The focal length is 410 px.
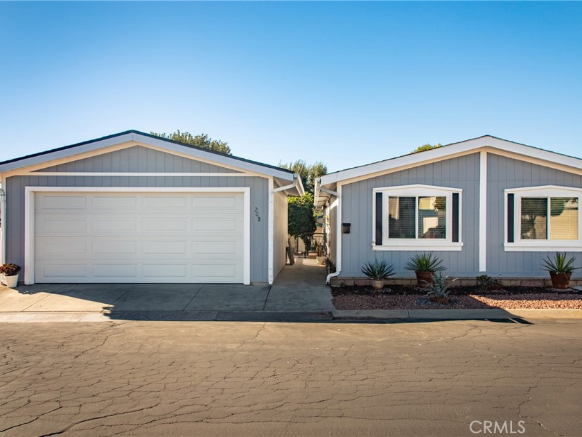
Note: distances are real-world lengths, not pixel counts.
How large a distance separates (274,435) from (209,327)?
3783 millimetres

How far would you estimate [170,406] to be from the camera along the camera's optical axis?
13.1 feet

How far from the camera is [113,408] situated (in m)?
3.96

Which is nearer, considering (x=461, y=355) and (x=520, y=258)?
(x=461, y=355)

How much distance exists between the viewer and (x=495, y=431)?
339 centimetres

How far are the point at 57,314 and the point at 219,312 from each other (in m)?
3.09

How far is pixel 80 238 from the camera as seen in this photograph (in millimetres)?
10680

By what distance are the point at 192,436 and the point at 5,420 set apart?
68.6 inches

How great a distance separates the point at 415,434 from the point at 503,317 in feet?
16.7

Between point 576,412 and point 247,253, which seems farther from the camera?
point 247,253

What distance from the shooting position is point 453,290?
9.80 metres

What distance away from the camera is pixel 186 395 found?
4235mm

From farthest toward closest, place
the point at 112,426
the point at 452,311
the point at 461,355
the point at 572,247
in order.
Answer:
the point at 572,247 > the point at 452,311 > the point at 461,355 > the point at 112,426

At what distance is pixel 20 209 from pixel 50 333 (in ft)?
17.3

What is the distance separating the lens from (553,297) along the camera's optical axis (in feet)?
29.0

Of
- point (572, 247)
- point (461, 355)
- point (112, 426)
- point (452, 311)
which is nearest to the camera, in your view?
point (112, 426)

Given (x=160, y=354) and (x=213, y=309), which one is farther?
(x=213, y=309)

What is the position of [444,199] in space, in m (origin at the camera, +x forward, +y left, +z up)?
(10.41, -3.98, 0.49)

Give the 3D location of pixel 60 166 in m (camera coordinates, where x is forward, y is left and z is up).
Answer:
(10.68, 5.77, 1.31)

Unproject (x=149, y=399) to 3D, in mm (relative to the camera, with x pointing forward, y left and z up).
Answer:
(4157, 1397, -1788)

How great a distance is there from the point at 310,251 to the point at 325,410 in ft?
59.8

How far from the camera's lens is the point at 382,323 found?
7204mm

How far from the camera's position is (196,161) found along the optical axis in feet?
34.2
